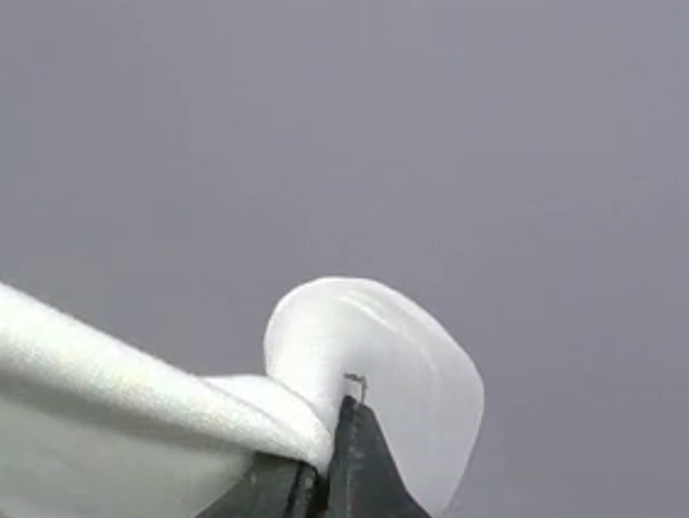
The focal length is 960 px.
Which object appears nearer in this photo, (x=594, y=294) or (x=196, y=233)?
(x=594, y=294)

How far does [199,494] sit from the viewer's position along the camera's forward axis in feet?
0.439

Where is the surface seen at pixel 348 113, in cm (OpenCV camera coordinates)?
(0.2, -8.0, 53.6)

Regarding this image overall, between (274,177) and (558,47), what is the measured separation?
0.642 ft

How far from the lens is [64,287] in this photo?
734 millimetres

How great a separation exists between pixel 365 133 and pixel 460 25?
0.089 metres

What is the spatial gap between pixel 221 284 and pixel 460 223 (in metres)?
0.192

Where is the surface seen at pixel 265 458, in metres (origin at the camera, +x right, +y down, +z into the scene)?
(-0.010, 0.025, 0.118)

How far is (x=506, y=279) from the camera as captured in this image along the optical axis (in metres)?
0.563

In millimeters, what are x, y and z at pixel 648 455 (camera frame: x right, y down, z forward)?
(195, 127, 606)

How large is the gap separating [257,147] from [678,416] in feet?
0.987

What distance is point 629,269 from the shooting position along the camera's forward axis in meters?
0.525

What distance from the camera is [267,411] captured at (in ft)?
0.407

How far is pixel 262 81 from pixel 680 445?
0.337 meters

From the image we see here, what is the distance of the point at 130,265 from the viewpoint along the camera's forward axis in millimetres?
689

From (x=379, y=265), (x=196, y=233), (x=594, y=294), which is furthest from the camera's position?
(x=196, y=233)

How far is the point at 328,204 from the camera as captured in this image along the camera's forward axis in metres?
0.581

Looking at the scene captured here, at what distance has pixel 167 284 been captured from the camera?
68.7 cm

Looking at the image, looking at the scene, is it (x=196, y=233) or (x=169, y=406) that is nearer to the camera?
(x=169, y=406)

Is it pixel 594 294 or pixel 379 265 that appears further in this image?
pixel 379 265

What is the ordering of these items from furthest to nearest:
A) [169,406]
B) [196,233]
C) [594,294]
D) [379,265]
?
[196,233]
[379,265]
[594,294]
[169,406]

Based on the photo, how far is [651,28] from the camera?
1.445 ft

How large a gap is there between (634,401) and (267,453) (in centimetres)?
50.5
